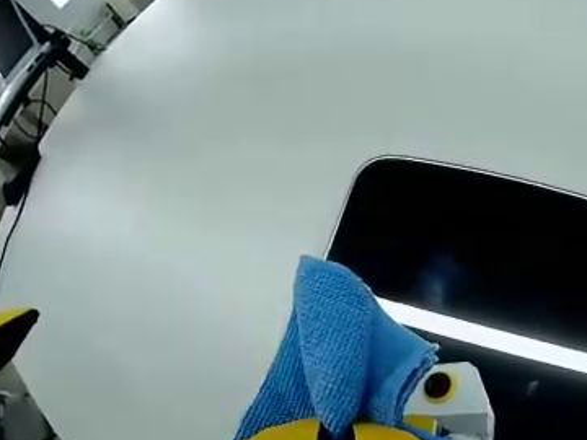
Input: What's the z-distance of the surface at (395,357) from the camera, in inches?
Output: Estimated at 4.1in.
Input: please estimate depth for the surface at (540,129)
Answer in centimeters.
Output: It's 15.0cm away.
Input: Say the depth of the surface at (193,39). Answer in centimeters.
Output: 36.6cm or so.
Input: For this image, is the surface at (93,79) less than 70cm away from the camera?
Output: Yep.
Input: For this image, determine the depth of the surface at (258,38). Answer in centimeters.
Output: Depth: 29.9cm.
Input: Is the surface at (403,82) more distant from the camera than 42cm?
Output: Nope.
